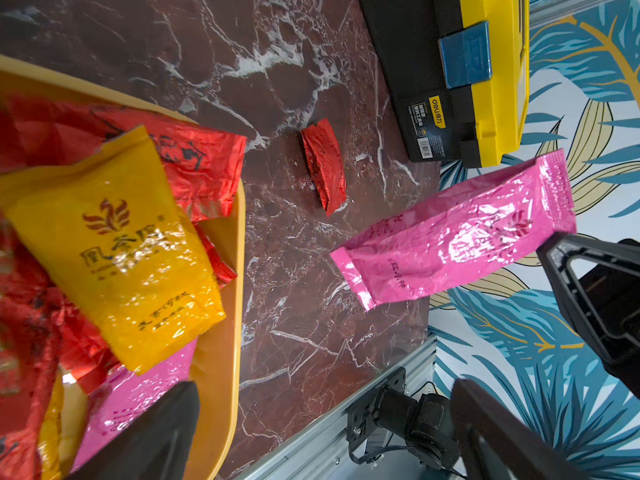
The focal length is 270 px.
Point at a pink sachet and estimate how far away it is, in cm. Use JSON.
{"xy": [455, 246], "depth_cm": 15.9}
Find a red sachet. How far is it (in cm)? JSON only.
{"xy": [322, 165], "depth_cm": 31.5}
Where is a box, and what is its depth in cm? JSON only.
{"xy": [227, 291], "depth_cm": 19.9}
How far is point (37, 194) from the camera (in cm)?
9.8
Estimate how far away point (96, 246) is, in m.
0.109
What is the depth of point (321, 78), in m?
0.339
